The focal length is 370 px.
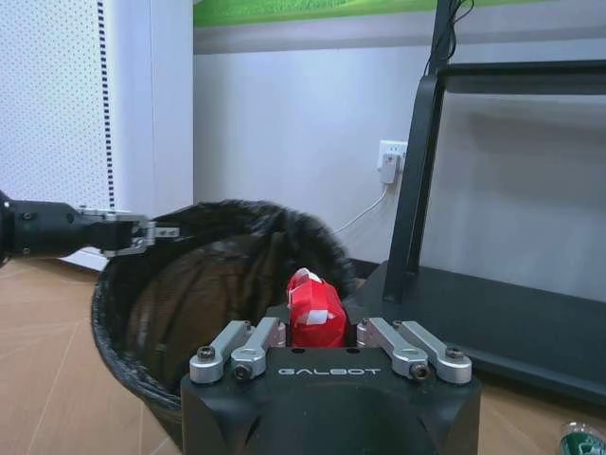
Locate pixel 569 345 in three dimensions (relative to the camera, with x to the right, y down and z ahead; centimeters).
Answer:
(50.7, 21.6, 68.6)

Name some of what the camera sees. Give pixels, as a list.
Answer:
- bin (208, 284)

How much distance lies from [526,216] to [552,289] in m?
0.207

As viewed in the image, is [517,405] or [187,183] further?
[187,183]

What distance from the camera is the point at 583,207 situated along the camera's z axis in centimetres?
91.2

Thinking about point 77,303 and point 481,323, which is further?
point 77,303

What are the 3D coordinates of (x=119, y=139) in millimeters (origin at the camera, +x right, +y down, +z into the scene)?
(-423, -214, 873)

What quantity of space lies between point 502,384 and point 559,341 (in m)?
0.136

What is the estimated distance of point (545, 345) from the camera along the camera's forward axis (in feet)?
2.236

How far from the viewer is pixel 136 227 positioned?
333 millimetres

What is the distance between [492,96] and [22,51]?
1197mm

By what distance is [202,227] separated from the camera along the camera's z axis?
409 mm

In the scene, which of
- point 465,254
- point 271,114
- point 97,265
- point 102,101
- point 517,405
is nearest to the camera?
point 517,405

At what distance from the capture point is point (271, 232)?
413 mm

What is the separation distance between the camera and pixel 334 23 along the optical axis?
106.8cm

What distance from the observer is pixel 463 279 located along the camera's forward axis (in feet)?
3.248

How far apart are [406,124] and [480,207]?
30.5cm

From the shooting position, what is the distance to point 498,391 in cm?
67.6
